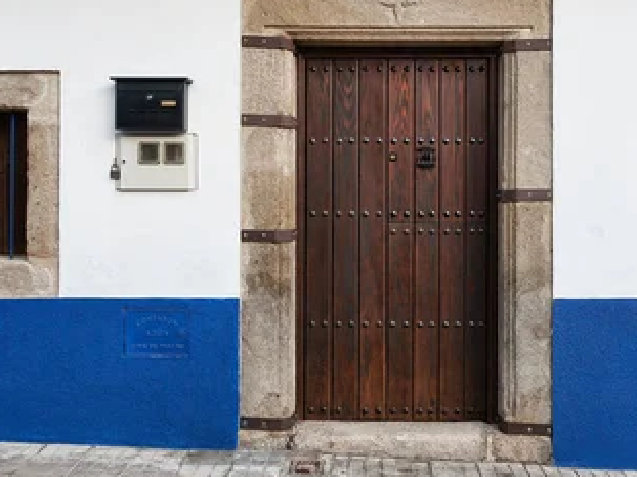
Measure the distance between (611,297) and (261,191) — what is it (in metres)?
2.01

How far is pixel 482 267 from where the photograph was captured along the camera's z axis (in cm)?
509

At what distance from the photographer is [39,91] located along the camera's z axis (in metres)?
4.97

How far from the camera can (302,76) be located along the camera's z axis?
16.7 ft

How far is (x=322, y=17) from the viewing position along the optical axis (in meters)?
4.87

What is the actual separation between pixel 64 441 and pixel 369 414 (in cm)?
172

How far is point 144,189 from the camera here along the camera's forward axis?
4.92 meters

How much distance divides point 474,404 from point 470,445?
0.93 ft

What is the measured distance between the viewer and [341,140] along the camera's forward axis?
5.09 m

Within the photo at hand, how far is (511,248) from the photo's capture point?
4.87 m

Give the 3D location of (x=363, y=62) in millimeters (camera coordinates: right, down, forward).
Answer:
(261, -1017, 5069)

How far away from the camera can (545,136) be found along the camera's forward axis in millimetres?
4803

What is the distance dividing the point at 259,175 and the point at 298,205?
326 millimetres

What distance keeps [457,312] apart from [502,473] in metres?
0.92

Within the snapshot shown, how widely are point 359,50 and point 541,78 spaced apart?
3.44 ft

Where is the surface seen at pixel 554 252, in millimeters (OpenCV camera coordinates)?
(1295, 78, 4834)

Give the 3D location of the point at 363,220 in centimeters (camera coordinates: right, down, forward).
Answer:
(26, -11, 510)

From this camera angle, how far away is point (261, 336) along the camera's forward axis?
4.98 meters
